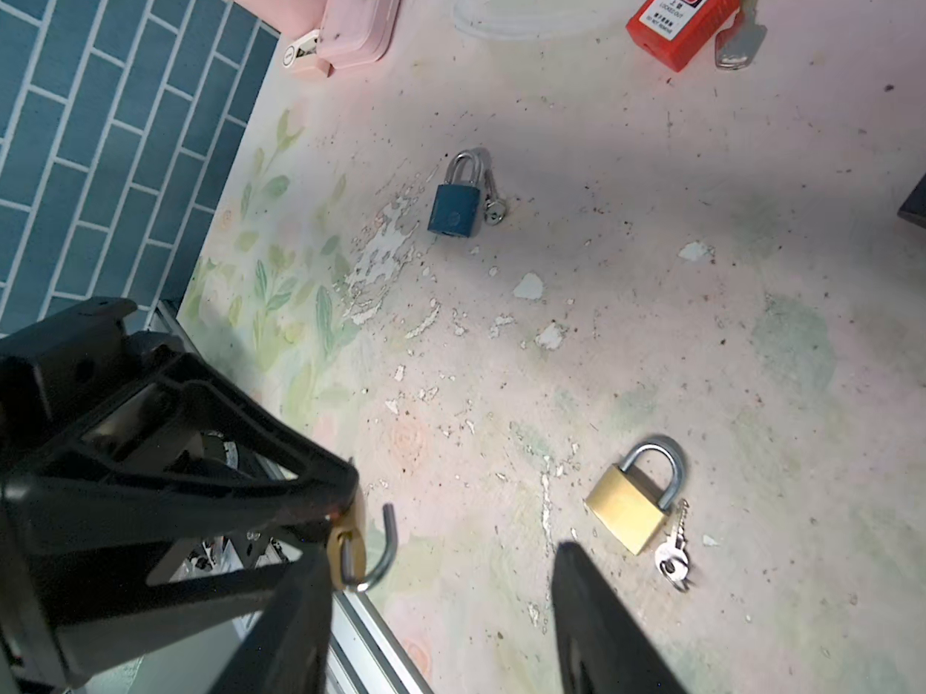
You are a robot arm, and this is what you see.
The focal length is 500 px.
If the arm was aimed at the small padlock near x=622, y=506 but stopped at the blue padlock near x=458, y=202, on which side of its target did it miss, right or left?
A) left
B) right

A

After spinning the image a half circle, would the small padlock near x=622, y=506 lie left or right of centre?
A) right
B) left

B

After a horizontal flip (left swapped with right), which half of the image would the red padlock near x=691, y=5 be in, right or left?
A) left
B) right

A

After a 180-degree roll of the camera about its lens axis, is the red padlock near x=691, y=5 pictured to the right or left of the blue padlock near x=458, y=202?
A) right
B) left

B

